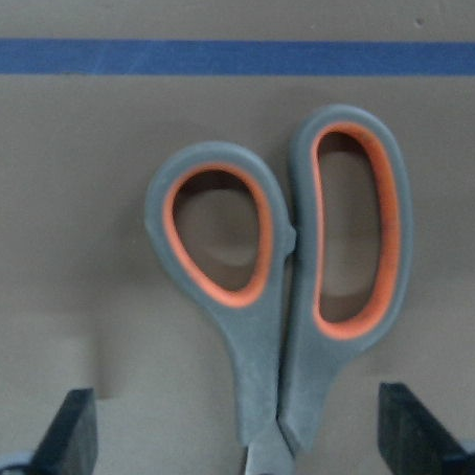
> What's the move from fingertips to the handle at (322, 344), per gripper axis in meters? Format: JSON Use signs: + is right and down and forward.
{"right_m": 0.026, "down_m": -0.023, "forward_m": -0.010}
